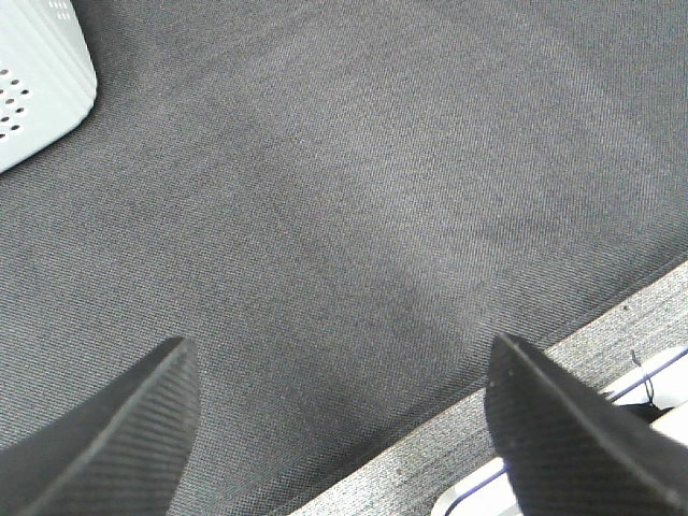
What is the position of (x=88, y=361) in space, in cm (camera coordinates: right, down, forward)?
(-15.5, 7.8, 32.7)

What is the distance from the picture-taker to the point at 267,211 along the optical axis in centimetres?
35.4

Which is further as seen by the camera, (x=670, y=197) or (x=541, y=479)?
(x=670, y=197)

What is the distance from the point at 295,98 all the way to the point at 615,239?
0.768ft

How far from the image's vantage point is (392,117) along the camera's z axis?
0.37 m

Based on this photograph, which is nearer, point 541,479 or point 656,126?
point 541,479

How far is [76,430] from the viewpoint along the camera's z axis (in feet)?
0.26

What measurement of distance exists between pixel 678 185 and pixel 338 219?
0.22 metres

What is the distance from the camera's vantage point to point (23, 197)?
1.199 feet

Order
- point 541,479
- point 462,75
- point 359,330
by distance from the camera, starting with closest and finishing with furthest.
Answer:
point 541,479 < point 359,330 < point 462,75

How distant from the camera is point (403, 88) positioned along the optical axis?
38.1cm

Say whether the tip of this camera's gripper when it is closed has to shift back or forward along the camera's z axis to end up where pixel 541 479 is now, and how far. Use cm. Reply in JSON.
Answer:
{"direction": "back", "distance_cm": 2.6}

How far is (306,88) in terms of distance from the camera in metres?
0.38

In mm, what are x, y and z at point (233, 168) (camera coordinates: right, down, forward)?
(-75, -46, 366)

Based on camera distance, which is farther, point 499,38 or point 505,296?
point 499,38

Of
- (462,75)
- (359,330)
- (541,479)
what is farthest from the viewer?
(462,75)

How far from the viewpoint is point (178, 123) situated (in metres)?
0.38

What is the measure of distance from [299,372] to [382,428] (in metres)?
0.06

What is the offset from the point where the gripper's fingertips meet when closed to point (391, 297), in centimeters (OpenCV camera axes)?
(3.1, 0.8, 21.1)

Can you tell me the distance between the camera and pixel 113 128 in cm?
38.0

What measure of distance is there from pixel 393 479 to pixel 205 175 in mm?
226

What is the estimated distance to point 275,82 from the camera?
1.270 feet

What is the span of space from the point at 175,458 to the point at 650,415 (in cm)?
28.8

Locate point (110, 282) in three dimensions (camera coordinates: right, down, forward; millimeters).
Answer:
(-149, 31, 343)

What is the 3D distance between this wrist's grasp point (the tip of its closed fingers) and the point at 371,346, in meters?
0.21

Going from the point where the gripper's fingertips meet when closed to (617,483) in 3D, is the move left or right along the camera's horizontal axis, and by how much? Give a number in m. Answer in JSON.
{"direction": "right", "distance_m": 0.036}

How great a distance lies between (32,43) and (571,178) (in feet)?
1.12
